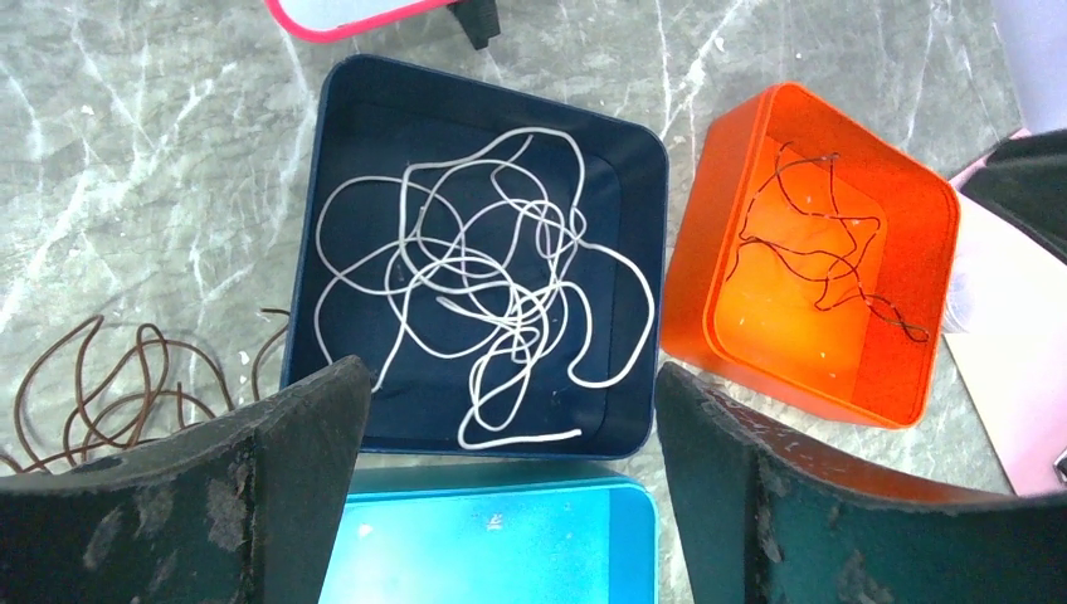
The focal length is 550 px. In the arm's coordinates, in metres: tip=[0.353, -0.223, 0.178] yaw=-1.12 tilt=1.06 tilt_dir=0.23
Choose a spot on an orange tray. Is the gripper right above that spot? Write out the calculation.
Orange tray: at (834, 361)
Where the gripper would land: (414, 370)
Error right in the image ≈ 0.313 m
Error up in the image ≈ 0.009 m
Image right, in the arm's axes = (cos(yaw), sin(yaw)) = (cos(-1.12), sin(-1.12)) = (0.436, -0.900)
Image up, in the arm's axes = (-sin(yaw), cos(yaw)) = (0.900, 0.436)
Move = error right · image right + error up · image up = 0.313 · (0.436, -0.900) + 0.009 · (0.900, 0.436) = (0.145, -0.278) m
New position = tip + move = (0.353, -0.223) + (0.145, -0.278) = (0.498, -0.501) m
Distance to move = √(0.145² + (-0.278)²) = 0.314 m
Lined up (within 0.02 m)? 0.314 ≥ 0.02, so no
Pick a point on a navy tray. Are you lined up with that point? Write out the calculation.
Navy tray: at (405, 113)
Where the gripper would land: (414, 370)
Error right in the image ≈ -0.012 m
Error up in the image ≈ 0.146 m
Image right, in the arm's axes = (cos(yaw), sin(yaw)) = (cos(-1.12), sin(-1.12)) = (0.436, -0.900)
Image up, in the arm's axes = (-sin(yaw), cos(yaw)) = (0.900, 0.436)
Move = error right · image right + error up · image up = -0.012 · (0.436, -0.900) + 0.146 · (0.900, 0.436) = (0.126, 0.074) m
New position = tip + move = (0.353, -0.223) + (0.126, 0.074) = (0.479, -0.149) m
Distance to move = √(0.126² + 0.074²) = 0.146 m
Lined up (within 0.02 m)? 0.146 ≥ 0.02, so no
